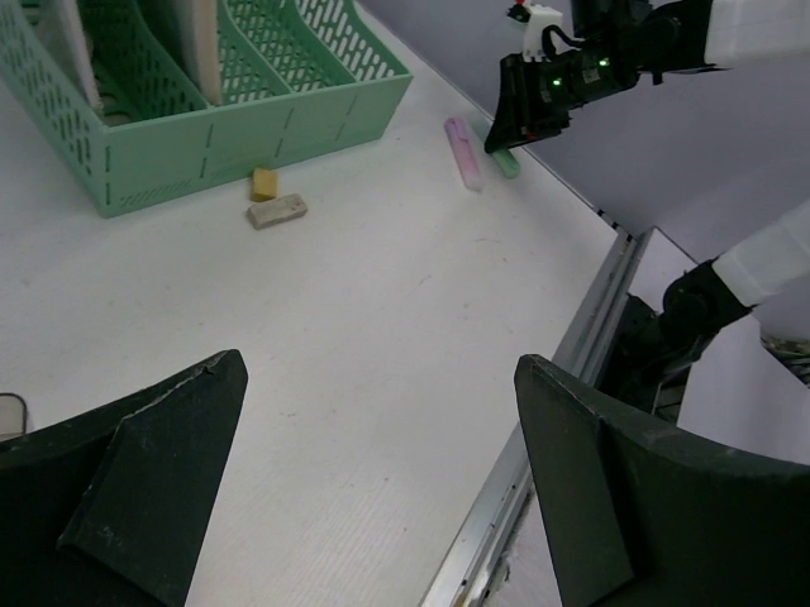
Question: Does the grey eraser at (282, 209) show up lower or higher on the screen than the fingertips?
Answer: Higher.

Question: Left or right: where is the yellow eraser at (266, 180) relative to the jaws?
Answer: Left.

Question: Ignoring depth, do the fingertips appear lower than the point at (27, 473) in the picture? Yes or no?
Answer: No.

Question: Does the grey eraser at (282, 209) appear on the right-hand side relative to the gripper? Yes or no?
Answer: No.

